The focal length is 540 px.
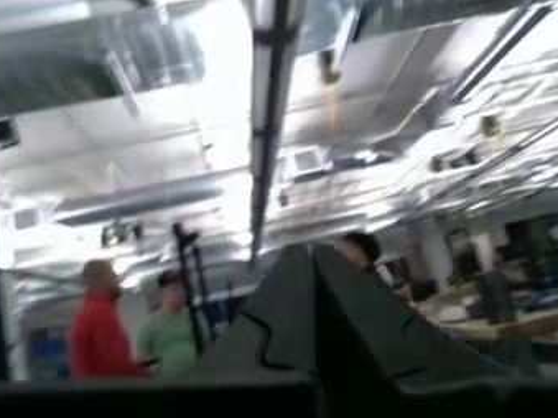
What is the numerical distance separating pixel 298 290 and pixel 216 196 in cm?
522.4

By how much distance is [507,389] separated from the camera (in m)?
0.040

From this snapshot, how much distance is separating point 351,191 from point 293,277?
546.3 cm

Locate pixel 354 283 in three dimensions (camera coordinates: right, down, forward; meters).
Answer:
(0.012, 0.012, 0.087)

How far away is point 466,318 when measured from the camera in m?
2.890

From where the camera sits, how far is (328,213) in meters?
5.576

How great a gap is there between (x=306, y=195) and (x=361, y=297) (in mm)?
5417

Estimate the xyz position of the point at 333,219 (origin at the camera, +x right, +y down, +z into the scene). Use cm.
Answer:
(56.1, 10.8, 561.4)

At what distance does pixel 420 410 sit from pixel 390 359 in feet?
0.034

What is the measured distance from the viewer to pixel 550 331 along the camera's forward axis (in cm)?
237.2

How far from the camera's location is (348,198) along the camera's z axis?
18.105ft

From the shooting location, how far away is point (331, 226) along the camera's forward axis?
5649 millimetres

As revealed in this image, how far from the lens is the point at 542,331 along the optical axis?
237.5 cm

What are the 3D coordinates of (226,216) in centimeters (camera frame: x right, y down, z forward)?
(-54.1, 7.2, 544.9)

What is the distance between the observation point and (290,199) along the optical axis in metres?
5.498

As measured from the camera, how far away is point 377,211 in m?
5.578
